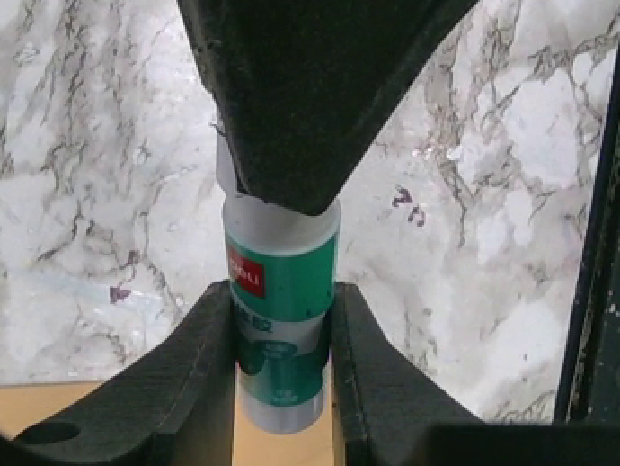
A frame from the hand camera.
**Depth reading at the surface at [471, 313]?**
around 33.2 cm

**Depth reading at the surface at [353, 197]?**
around 32.9 cm

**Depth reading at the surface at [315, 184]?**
around 9.6 cm

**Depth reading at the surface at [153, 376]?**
around 9.6 cm

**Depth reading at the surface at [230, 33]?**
around 7.9 cm

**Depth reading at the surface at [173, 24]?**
around 32.4 cm

